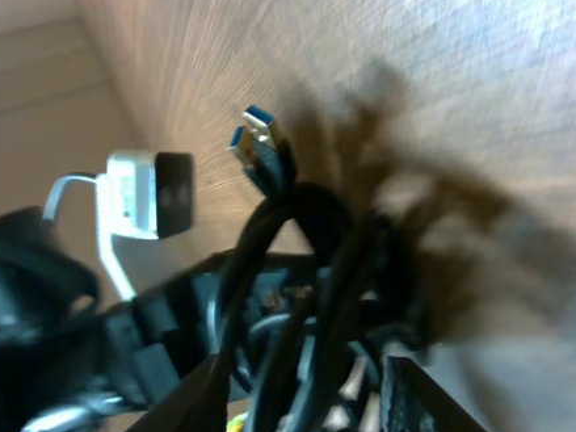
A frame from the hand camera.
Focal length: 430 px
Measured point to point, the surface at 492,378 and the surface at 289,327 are 8.8 centimetres apart.
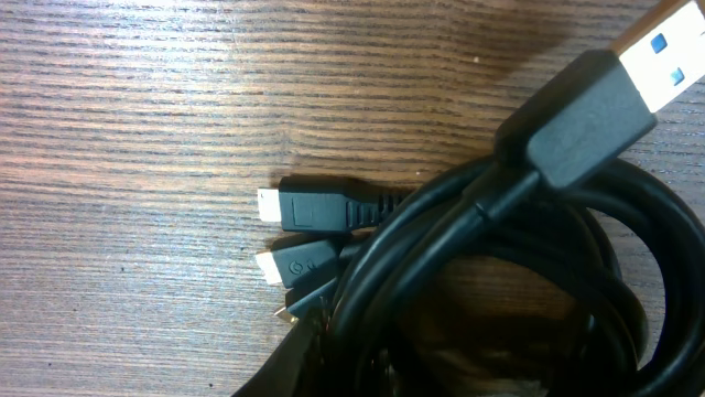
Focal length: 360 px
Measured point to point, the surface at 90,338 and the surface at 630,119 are 17.6 centimetres apart.
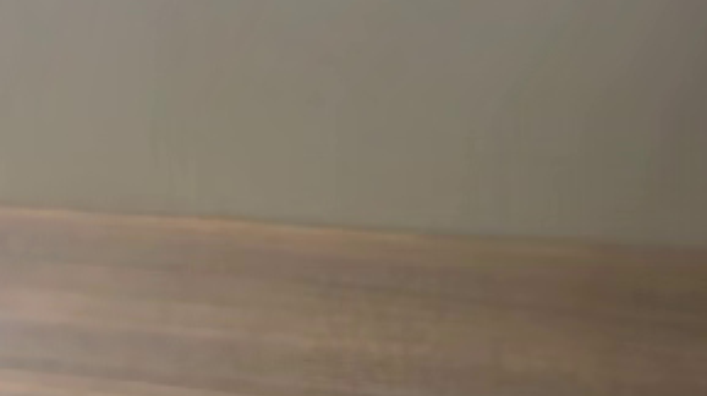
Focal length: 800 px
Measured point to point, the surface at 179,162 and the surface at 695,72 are 38.8 centimetres apart.
